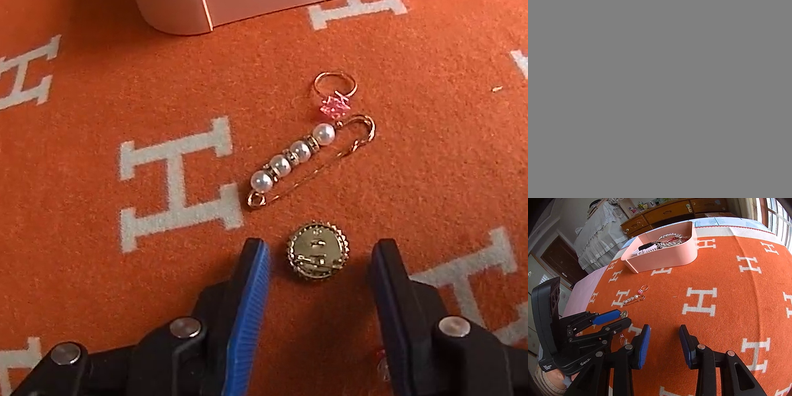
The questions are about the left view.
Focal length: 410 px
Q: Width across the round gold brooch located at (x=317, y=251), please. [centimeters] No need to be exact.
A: 2 cm
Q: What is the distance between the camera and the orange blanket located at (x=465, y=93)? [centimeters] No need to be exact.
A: 16 cm
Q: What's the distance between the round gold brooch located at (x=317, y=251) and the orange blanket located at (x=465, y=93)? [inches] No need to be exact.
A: 3 in
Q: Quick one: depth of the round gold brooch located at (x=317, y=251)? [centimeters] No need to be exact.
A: 13 cm
